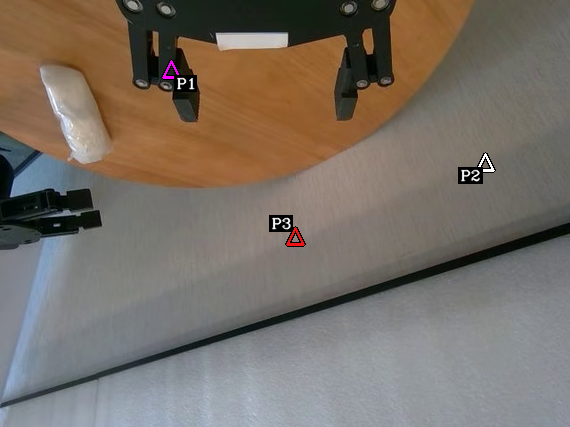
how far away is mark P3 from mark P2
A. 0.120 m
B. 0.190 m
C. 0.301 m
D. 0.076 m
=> C
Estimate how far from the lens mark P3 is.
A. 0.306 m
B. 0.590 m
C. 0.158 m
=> B
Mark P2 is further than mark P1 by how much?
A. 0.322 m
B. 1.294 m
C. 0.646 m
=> A
